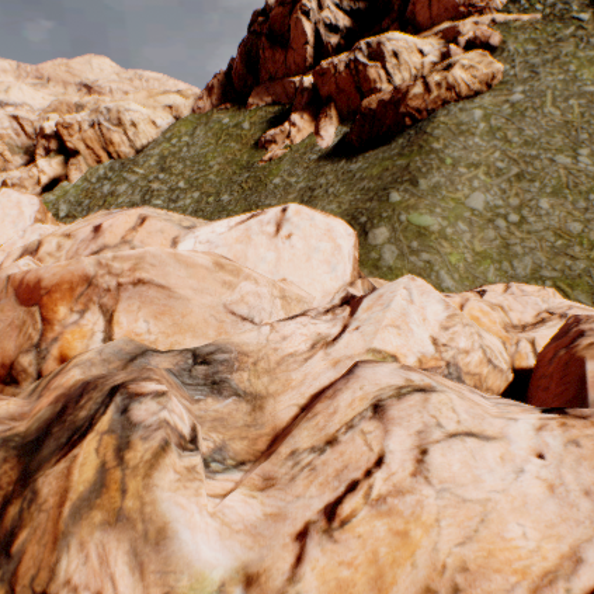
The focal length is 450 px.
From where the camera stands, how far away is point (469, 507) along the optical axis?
548 centimetres

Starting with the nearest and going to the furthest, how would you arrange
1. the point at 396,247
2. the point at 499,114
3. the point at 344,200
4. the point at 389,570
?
1. the point at 389,570
2. the point at 396,247
3. the point at 344,200
4. the point at 499,114

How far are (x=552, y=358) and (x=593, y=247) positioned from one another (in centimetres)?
1742

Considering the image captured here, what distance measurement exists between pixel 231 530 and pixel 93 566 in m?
1.78

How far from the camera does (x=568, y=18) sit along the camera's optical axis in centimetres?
4010

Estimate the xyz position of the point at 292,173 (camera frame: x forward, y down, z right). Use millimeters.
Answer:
(39674, -10213, -559)

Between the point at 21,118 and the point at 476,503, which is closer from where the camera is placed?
the point at 476,503

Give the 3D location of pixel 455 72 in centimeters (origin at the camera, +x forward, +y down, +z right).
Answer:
(3521, -1569, 1106)

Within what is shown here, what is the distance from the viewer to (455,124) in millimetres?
33565

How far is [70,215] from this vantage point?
47580 millimetres

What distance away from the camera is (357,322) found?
1046 centimetres

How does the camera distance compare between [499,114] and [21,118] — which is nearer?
[499,114]

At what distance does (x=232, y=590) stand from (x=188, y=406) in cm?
333

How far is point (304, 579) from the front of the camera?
16.9 feet

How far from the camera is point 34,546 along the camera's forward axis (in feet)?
17.7

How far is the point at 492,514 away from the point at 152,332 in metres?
7.25

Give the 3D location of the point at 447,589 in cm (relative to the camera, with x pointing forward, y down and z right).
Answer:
(473, 321, 164)

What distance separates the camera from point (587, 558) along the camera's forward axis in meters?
4.93

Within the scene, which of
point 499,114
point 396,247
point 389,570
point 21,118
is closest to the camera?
point 389,570

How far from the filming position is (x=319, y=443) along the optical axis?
21.9 feet

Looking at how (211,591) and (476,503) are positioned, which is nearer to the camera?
(211,591)

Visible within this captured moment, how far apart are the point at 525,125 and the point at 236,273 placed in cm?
2904

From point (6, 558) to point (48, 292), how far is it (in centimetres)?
525
